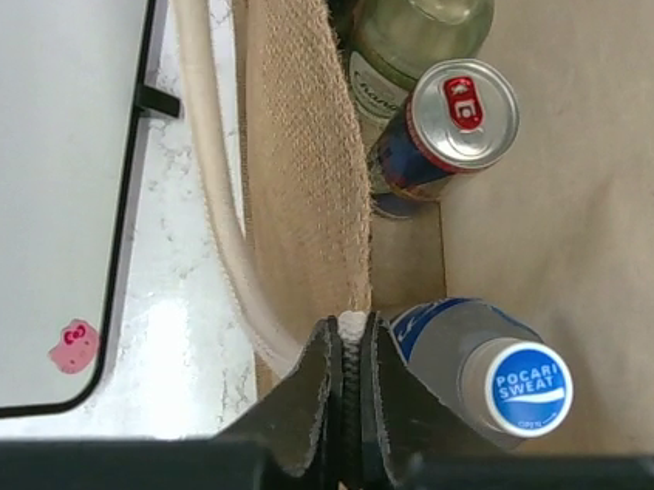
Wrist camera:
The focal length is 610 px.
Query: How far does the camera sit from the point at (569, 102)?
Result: 280 mm
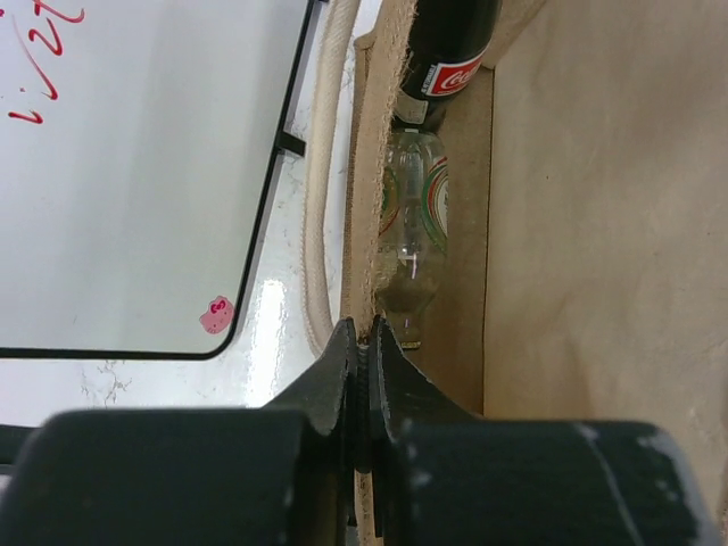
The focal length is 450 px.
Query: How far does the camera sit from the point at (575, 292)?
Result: 284 mm
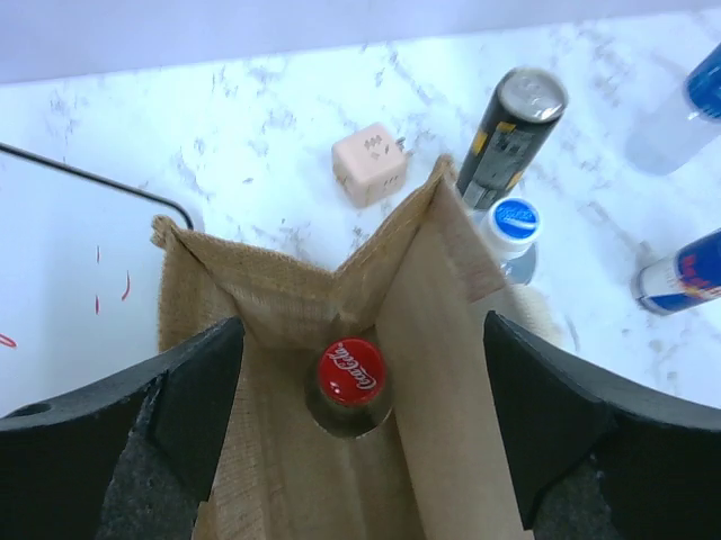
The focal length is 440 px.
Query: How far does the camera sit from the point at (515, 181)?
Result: 418 mm
